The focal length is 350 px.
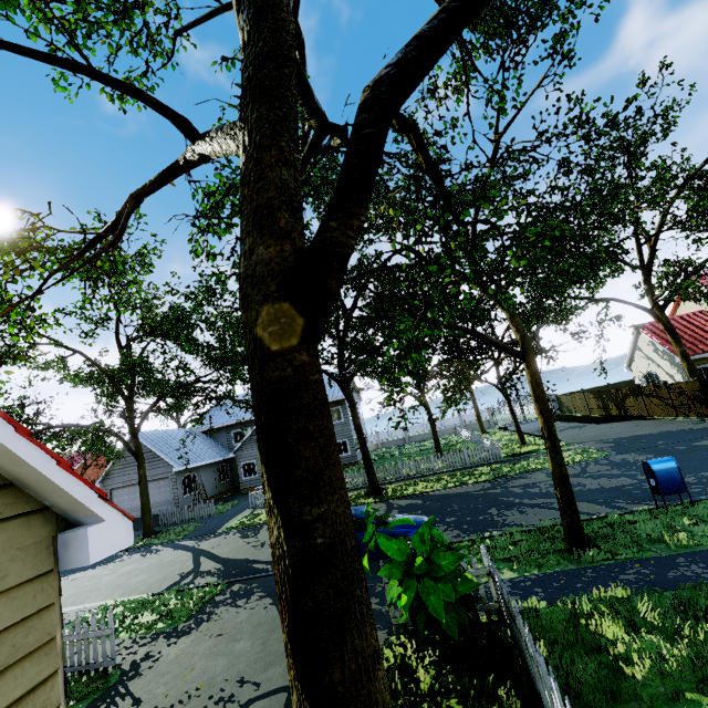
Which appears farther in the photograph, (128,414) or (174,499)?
(174,499)

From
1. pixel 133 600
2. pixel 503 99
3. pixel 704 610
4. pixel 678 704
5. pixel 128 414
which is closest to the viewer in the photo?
pixel 678 704

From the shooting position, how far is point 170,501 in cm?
2578

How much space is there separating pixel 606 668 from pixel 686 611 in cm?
214

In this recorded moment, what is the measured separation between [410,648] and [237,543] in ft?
39.2

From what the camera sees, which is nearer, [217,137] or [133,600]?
[217,137]

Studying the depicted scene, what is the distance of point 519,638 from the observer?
480 cm

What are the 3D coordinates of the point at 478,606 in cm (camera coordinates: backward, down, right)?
(-635, 454, 223)

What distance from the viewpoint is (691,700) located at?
3.91 metres

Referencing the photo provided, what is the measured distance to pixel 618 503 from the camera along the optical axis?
419 inches

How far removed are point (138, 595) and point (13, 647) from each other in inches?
458

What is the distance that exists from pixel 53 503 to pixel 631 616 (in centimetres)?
798

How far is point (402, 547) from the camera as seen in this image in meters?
4.92

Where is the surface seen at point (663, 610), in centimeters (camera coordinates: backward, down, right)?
(-546, 395, 477)

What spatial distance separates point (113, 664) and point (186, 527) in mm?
15901

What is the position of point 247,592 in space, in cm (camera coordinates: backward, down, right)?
(-998, 672, -301)

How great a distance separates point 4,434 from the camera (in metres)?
2.60

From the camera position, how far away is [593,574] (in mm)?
7062

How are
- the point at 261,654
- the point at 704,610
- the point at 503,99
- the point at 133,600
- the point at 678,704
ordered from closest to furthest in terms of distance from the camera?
the point at 678,704 → the point at 704,610 → the point at 261,654 → the point at 503,99 → the point at 133,600

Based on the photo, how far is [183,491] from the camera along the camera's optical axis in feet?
86.0

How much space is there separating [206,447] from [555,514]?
28.6 m

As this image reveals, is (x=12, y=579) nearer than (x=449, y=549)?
Yes

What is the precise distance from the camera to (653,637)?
4922 mm
